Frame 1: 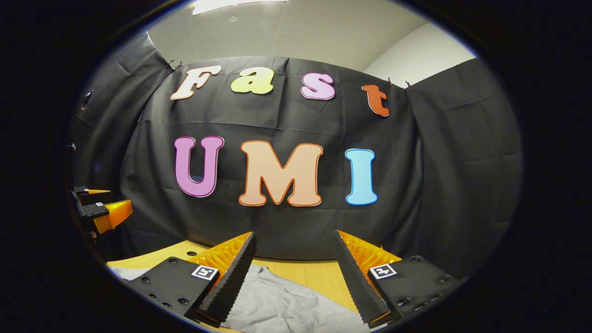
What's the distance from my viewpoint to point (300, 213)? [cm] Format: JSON {"answer_cm": 64.8}
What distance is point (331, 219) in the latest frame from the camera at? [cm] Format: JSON {"answer_cm": 64.8}
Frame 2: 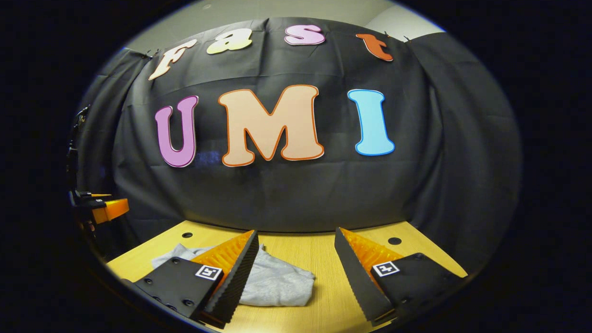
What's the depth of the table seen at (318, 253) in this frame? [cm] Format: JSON {"answer_cm": 43.3}
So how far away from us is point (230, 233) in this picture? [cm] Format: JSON {"answer_cm": 56.1}
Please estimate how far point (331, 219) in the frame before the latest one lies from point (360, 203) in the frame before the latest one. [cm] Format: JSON {"answer_cm": 16.3}
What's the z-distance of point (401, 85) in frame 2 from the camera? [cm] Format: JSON {"answer_cm": 50.8}
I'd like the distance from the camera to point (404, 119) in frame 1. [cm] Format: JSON {"answer_cm": 80.8}
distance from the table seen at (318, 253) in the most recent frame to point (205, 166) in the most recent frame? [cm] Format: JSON {"answer_cm": 54.3}
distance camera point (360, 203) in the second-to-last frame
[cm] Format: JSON {"answer_cm": 66.6}
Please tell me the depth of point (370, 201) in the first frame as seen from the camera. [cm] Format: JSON {"answer_cm": 67.0}
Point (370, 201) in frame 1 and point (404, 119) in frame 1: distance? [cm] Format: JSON {"answer_cm": 69.2}
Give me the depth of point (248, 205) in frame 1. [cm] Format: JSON {"answer_cm": 63.0}
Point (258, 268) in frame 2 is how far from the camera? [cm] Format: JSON {"answer_cm": 33.5}
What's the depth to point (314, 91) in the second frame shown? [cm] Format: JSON {"answer_cm": 50.3}
